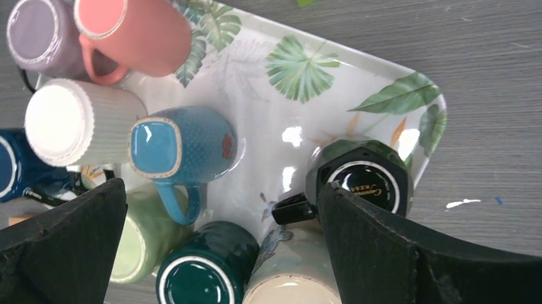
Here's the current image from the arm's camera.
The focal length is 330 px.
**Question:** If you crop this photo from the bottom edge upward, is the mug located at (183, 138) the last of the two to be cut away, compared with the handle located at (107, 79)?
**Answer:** no

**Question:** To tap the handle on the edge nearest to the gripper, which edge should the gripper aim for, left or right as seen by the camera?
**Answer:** right

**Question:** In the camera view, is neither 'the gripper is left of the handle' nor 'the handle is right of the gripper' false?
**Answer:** no

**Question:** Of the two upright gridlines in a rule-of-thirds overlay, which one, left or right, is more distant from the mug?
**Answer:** right

